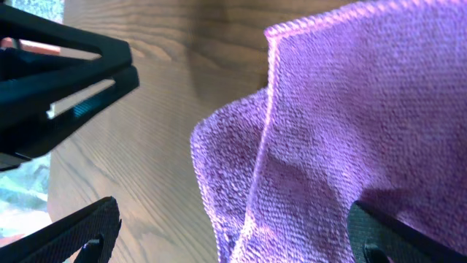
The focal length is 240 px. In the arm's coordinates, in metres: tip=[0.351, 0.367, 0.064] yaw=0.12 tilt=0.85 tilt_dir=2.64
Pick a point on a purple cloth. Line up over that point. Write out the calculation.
Purple cloth: pixel (344, 136)
Going straight down, the gripper lands at: (293, 194)
Offset right in the picture ≈ 0.026 m
Offset up in the picture ≈ 0.032 m
Picture right, in the arm's axes = (cos(yaw), sin(yaw)) = (cos(0.12), sin(0.12)) = (0.993, 0.120)
Picture up, in the arm's axes = (-sin(yaw), cos(yaw)) = (-0.120, 0.993)
Move = offset right × picture right + offset up × picture up = 0.026 × (0.993, 0.120) + 0.032 × (-0.120, 0.993) = (0.022, 0.035) m
Target = tip + move = (0.351, 0.367) + (0.022, 0.035) = (0.373, 0.402) m
Distance to move = √(0.022² + 0.035²) = 0.041 m
Lined up to begin with (within 0.02 m)? 0.041 ≥ 0.02, so no
